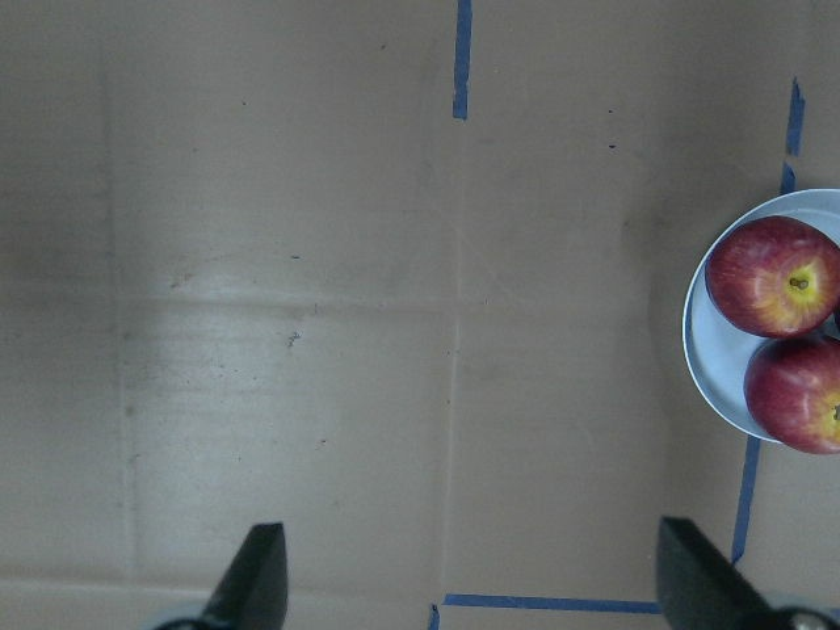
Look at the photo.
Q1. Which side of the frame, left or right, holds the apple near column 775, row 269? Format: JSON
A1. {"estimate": "right"}

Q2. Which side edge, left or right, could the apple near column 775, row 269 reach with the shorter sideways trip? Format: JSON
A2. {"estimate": "right"}

